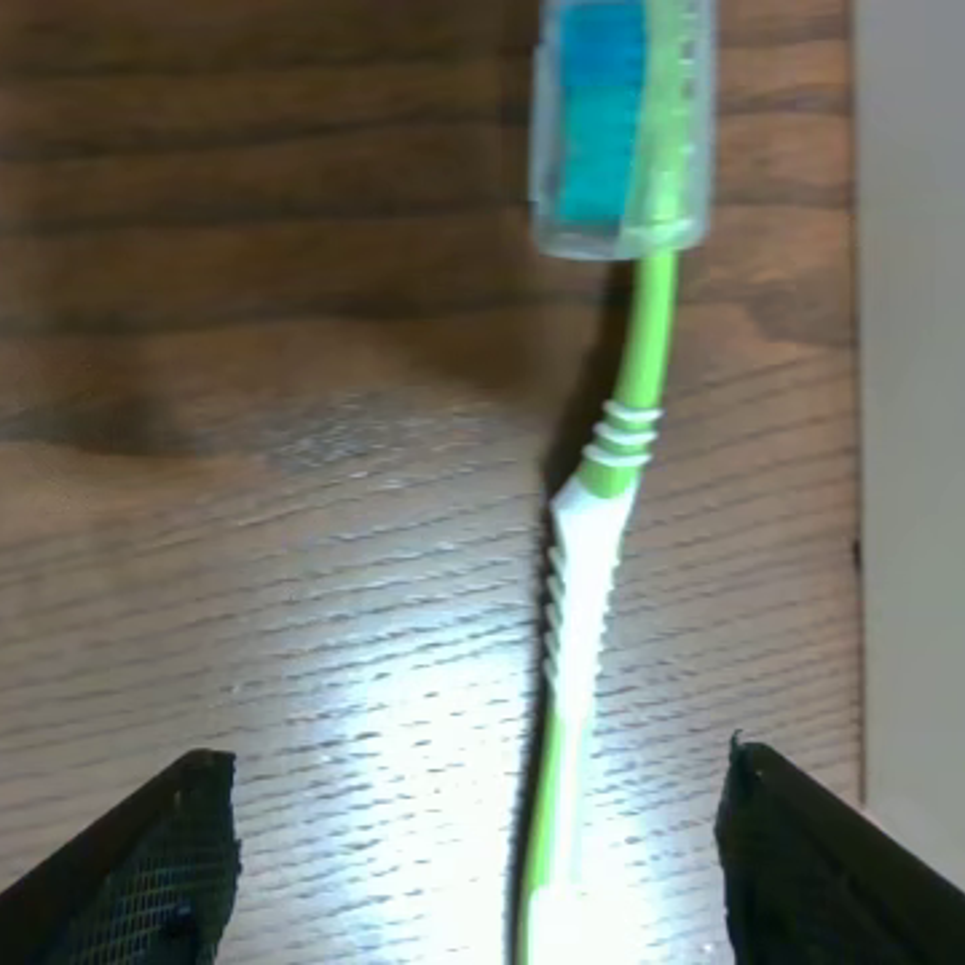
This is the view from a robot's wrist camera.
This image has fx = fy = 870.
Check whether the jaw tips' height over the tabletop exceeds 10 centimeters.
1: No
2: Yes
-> 1
